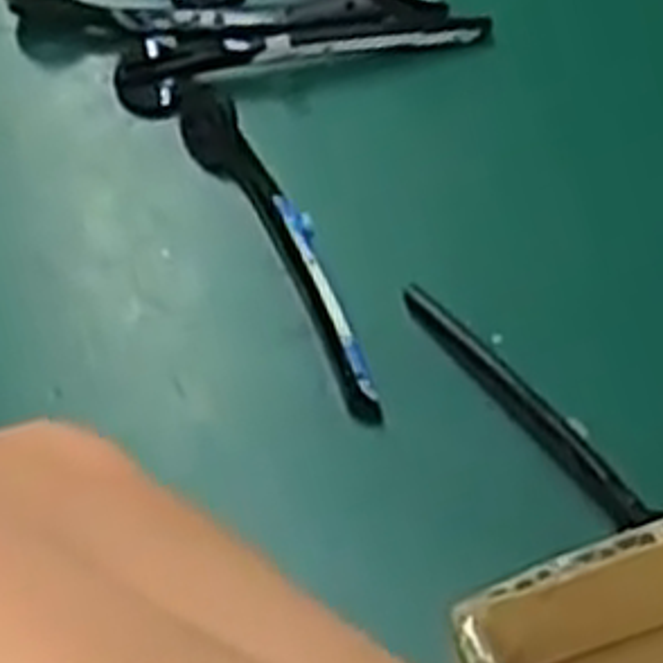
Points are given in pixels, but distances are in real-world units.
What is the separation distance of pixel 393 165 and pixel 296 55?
2.9 cm

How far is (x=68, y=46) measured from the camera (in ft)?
1.116

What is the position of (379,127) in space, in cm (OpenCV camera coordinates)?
(1.0, -4.2, 33.4)

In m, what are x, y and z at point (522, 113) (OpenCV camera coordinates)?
(0.039, -0.045, 0.334)

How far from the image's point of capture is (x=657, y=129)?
33.3 centimetres

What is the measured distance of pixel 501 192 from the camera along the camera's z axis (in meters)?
0.334

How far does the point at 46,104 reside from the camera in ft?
1.117

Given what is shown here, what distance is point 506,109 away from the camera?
33.4cm

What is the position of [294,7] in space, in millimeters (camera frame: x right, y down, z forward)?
(-7, -65, 333)

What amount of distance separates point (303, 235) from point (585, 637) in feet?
0.309

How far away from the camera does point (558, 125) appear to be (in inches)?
13.14

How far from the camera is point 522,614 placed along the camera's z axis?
0.270 m

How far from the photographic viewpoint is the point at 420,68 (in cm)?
33.4

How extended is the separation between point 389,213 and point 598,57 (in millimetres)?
54

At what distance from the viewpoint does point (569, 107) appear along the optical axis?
333 millimetres
